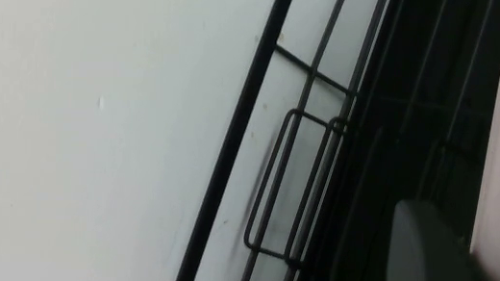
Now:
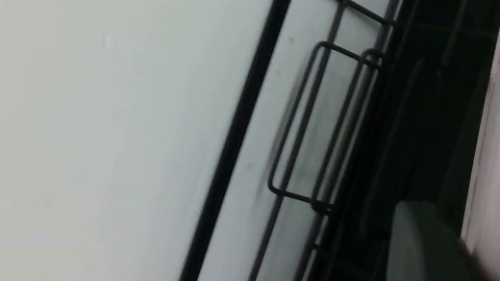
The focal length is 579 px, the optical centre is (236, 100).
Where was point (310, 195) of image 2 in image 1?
[283, 252]
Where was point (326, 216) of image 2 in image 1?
[298, 271]
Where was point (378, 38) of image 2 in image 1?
[343, 107]
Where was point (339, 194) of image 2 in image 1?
[309, 253]
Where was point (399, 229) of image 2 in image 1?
on the gripper
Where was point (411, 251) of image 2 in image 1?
on the gripper
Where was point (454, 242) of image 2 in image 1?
on the gripper
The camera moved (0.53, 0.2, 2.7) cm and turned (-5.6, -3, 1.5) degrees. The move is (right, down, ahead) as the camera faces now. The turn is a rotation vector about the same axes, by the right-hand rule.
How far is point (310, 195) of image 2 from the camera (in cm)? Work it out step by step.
In image 1: (283, 252)
Lens distortion: small
With the camera's turn undone = (283, 252) rotated by (5.6, 3, -1.5) degrees = (316, 192)
Disparity in x = 316 - 310 = 6 px, too small to triangulate
Depth ≈ 33.1 cm
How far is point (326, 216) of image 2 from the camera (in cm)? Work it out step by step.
In image 1: (298, 271)
Lens distortion: small
With the camera's turn undone = (298, 271) rotated by (5.6, 3, -1.5) degrees = (331, 210)
Disparity in y = 210 - 216 = -6 px, too small to triangulate
Depth ≈ 34.2 cm
